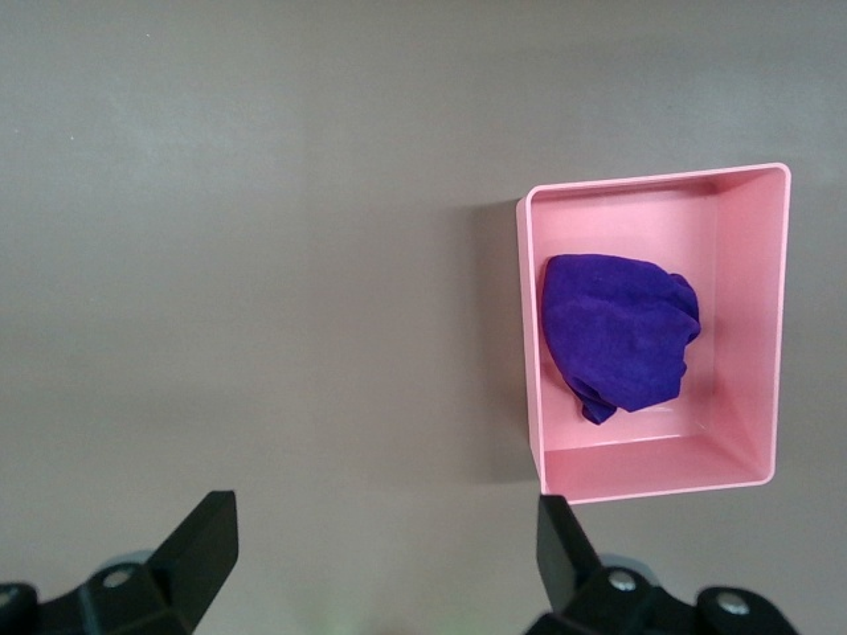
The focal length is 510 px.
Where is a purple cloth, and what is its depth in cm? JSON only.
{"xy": [618, 316], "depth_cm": 55.9}
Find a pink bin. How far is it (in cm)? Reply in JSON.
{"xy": [712, 225], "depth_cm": 56.8}
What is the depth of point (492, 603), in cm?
66.3
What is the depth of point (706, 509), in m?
0.640
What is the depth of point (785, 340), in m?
0.596
